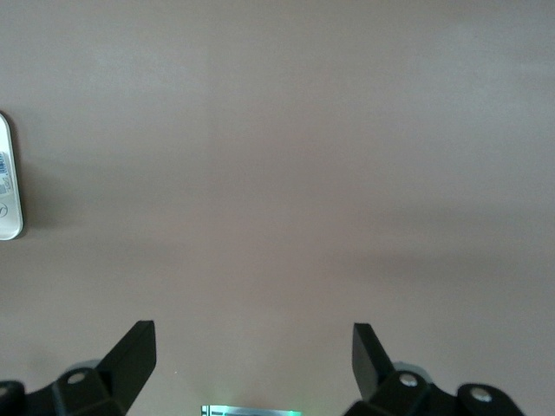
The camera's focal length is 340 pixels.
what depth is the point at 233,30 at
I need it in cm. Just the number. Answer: 48.8
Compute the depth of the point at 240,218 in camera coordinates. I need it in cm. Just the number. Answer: 55.7
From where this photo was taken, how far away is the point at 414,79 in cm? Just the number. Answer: 49.3
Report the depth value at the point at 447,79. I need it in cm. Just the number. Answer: 49.1
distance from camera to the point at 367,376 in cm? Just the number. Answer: 12.5
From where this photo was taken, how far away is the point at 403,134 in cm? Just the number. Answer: 51.3
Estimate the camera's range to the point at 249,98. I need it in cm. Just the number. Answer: 51.0
